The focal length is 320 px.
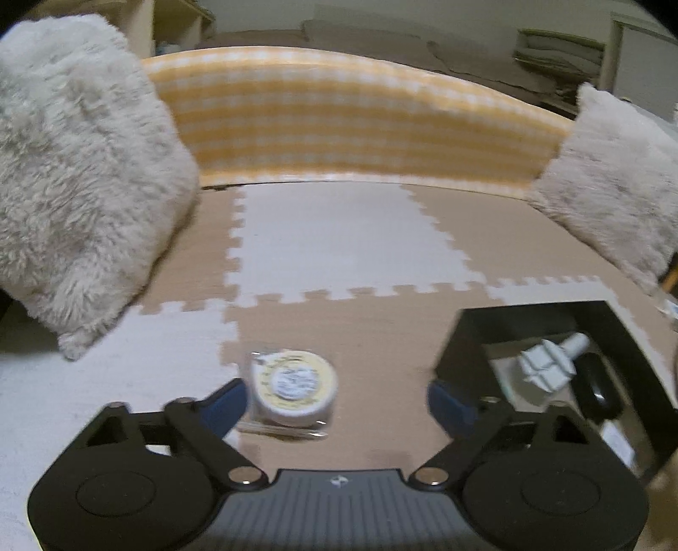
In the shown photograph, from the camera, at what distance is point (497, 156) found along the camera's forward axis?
52.1cm

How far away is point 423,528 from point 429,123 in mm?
554

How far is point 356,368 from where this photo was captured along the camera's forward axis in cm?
24.9

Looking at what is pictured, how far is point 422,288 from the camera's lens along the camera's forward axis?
332mm

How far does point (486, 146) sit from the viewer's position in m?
0.500

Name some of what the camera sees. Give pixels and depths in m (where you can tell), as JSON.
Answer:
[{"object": "yellow checked bolster", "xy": [356, 123], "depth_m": 0.443}, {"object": "clear case", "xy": [293, 388]}, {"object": "black box", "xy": [627, 339]}]

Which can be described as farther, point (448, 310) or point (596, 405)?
point (448, 310)

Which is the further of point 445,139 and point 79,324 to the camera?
point 445,139

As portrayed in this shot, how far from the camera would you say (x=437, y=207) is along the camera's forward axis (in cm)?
49.2

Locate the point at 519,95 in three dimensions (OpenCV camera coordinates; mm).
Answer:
(1105, -1303, 1357)

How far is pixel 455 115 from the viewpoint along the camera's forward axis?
439 mm

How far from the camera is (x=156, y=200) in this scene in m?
0.279

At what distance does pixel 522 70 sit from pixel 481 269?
2206 mm

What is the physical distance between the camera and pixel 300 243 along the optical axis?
1.216ft

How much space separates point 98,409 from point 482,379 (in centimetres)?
28.4

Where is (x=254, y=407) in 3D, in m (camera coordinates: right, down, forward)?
(-0.061, 0.071, 0.213)

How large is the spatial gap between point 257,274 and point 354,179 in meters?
0.309
